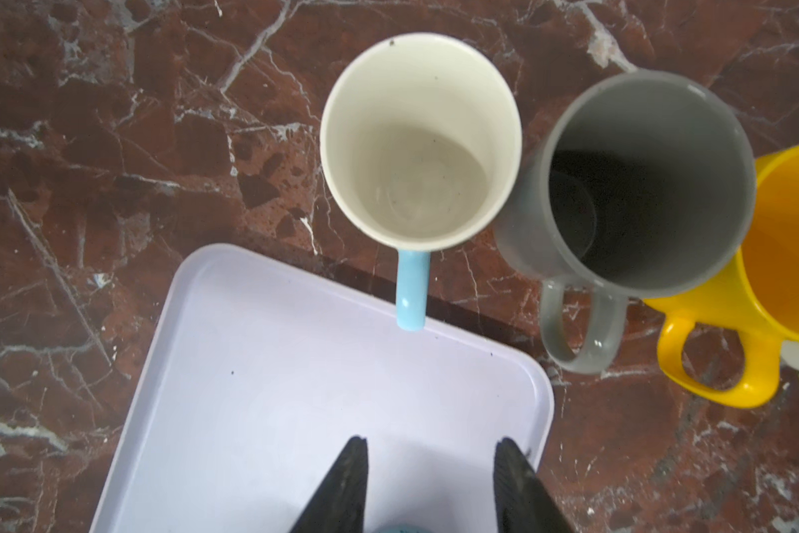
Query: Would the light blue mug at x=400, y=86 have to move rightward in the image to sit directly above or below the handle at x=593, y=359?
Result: yes
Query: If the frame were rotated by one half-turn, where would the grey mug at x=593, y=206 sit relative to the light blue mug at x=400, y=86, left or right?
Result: left
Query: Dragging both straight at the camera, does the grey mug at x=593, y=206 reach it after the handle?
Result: yes
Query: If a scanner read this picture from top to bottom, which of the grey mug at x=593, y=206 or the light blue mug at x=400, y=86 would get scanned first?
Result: the light blue mug
